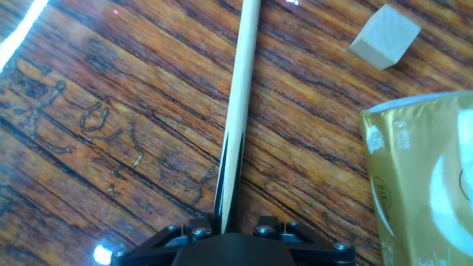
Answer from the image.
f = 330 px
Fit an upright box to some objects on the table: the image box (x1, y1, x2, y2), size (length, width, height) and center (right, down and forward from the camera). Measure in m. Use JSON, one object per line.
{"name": "wooden cube", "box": [350, 5, 421, 69], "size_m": [0.033, 0.032, 0.031], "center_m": [0.104, -0.068, 0.243]}

